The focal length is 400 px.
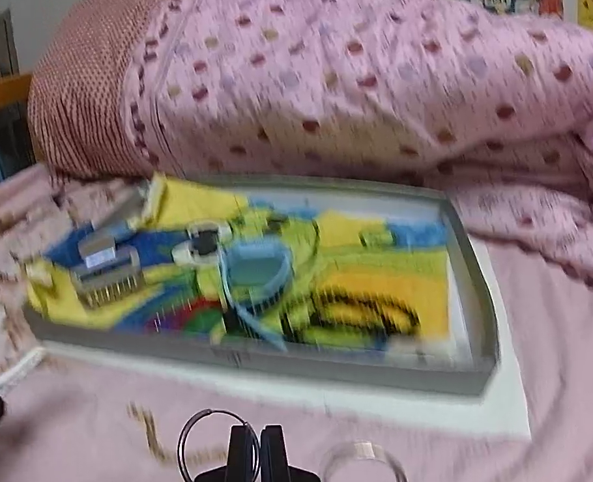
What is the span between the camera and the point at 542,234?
14.81 inches

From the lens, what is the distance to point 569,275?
352 millimetres

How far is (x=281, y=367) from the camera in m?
0.236

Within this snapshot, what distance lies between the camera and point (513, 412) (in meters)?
0.215

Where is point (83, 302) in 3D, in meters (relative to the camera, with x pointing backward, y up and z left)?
(-0.309, -0.047, 0.183)

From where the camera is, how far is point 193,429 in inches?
8.26

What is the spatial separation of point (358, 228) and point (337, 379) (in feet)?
0.690

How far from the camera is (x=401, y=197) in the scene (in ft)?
1.409

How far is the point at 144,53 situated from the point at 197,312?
1.256 ft

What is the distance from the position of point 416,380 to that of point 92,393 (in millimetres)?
212

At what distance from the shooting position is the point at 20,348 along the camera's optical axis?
0.263 m

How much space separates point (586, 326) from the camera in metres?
0.280

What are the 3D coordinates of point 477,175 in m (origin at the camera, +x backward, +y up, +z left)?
(-0.436, 0.086, -0.212)

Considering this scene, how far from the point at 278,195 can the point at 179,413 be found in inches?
11.28

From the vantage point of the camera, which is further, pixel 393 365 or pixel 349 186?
pixel 349 186

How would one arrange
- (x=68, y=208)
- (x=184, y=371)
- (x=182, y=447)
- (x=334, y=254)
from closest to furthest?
1. (x=182, y=447)
2. (x=184, y=371)
3. (x=334, y=254)
4. (x=68, y=208)

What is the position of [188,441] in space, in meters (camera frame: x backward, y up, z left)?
(-0.202, -0.113, 0.061)

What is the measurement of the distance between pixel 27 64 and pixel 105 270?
56.13 inches

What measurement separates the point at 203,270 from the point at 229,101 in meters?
0.201

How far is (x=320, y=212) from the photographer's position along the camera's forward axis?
443 millimetres

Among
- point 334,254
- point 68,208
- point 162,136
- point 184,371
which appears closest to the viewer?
point 184,371

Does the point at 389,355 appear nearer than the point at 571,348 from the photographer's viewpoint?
Yes
